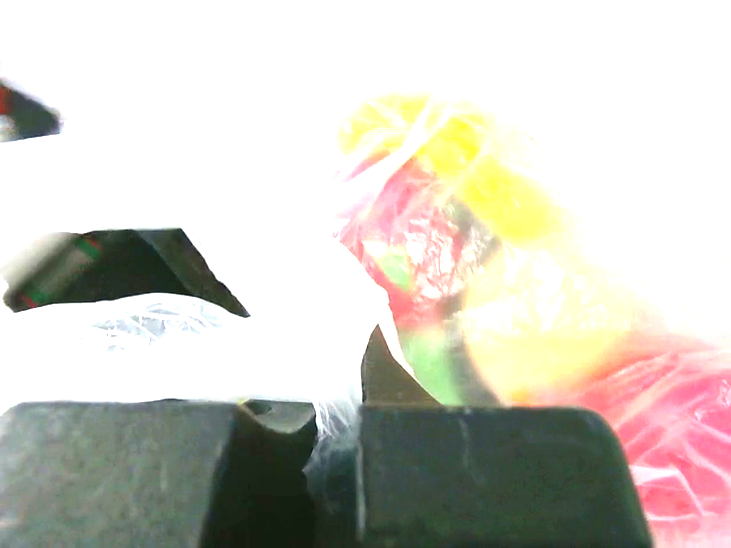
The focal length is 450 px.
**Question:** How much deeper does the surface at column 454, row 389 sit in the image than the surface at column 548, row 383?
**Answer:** by 3.5 cm

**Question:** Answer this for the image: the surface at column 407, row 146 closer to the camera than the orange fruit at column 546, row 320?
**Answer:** no

